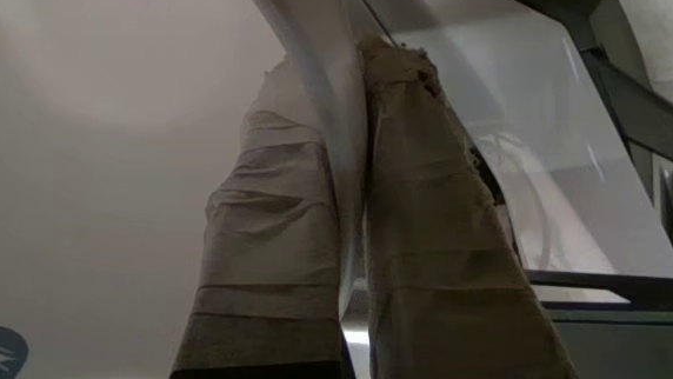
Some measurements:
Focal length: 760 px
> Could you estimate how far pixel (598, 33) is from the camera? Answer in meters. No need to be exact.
Approximately 0.49 m.
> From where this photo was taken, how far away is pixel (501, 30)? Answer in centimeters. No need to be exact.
Around 48 cm.
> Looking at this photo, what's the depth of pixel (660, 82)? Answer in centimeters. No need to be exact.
Looks like 72 cm.
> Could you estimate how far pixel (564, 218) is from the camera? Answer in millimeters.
Pixel (564, 218) sits about 575 mm away.
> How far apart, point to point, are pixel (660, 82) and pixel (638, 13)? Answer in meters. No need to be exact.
roughly 0.08 m
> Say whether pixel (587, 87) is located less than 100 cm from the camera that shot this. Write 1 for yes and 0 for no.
1
